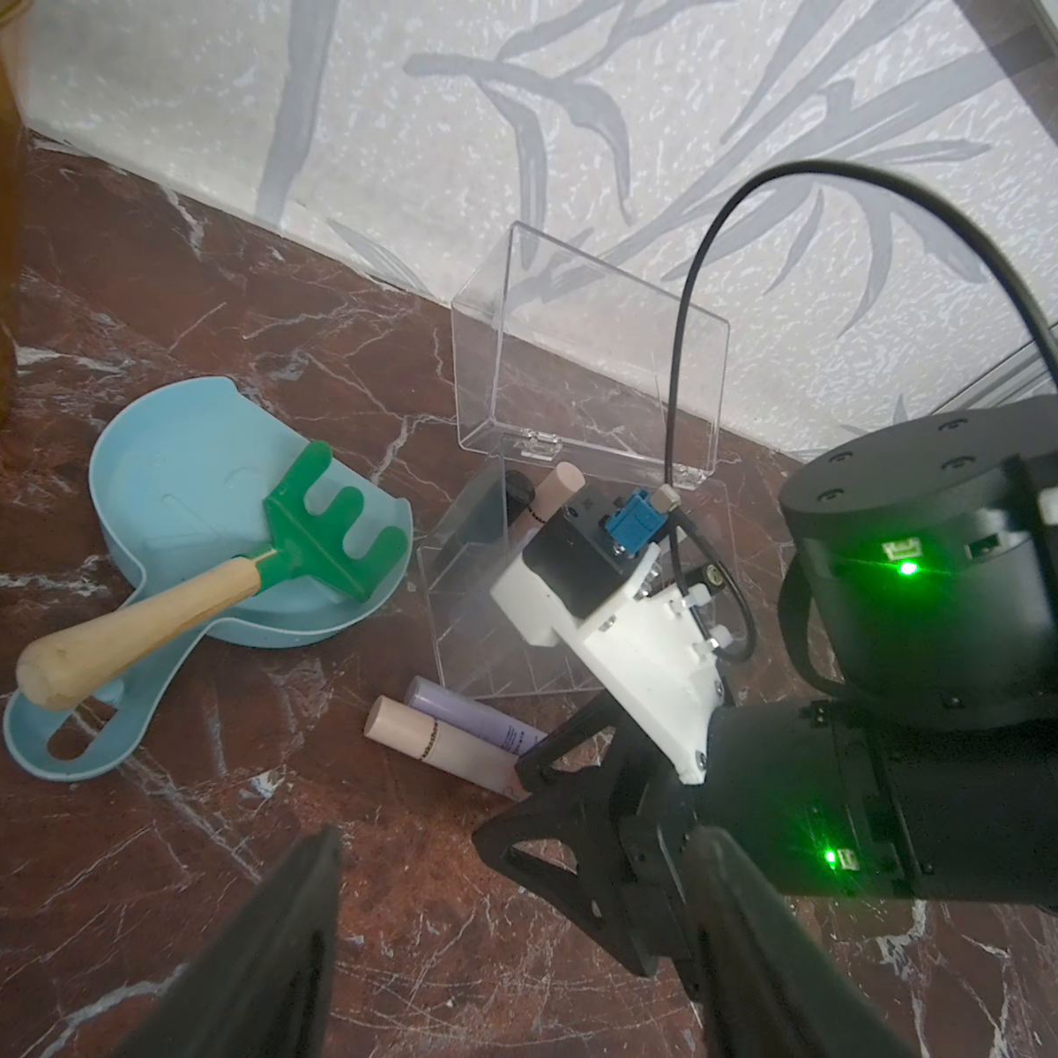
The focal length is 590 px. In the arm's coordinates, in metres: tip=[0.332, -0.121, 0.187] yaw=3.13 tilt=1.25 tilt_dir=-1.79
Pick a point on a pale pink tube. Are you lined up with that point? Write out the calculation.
Pale pink tube: at (398, 725)
Spot straight below the gripper: (248, 981)
Error right in the picture ≈ 0.037 m
Error up in the picture ≈ 0.089 m
Picture right, in the arm's axes = (cos(yaw), sin(yaw)) = (cos(3.13), sin(3.13)) = (-1.000, 0.012)
Picture up, in the arm's axes = (-sin(yaw), cos(yaw)) = (-0.012, -1.000)
Move = error right × picture right + error up × picture up = 0.037 × (-1.000, 0.012) + 0.089 × (-0.012, -1.000) = (-0.038, -0.089) m
New position = tip + move = (0.332, -0.121) + (-0.038, -0.089) = (0.294, -0.210) m
Length of the move = √((-0.038)² + (-0.089)²) = 0.097 m
Lined up (within 0.02 m)? 0.097 ≥ 0.02, so no
